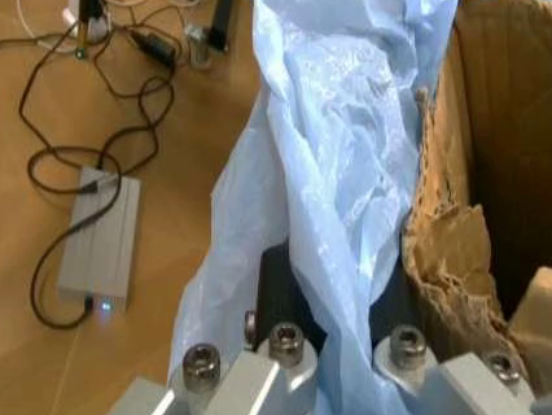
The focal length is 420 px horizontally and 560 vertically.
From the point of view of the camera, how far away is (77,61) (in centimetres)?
120.5

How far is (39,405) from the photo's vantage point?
2.504 ft

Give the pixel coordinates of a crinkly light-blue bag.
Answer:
[324, 184]

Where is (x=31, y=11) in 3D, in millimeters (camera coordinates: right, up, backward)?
(-691, 416, -1228)

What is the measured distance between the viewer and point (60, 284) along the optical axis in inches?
33.24

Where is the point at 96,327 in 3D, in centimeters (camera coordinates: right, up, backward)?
(-37.0, -18.7, -86.9)

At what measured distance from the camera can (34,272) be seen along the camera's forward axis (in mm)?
876

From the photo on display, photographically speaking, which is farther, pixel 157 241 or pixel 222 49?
pixel 222 49

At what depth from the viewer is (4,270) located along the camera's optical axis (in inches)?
33.74

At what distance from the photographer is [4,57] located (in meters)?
1.12

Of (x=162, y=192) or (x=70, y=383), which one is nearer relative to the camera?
(x=70, y=383)

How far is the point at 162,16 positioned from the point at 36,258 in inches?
31.10

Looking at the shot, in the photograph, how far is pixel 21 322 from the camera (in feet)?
2.69

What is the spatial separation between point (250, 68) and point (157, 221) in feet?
2.05

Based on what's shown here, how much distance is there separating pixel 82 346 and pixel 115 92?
0.58 meters

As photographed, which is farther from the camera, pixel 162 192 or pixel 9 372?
pixel 162 192

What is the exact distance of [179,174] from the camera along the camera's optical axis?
1147 millimetres

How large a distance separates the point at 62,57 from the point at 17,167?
0.32m
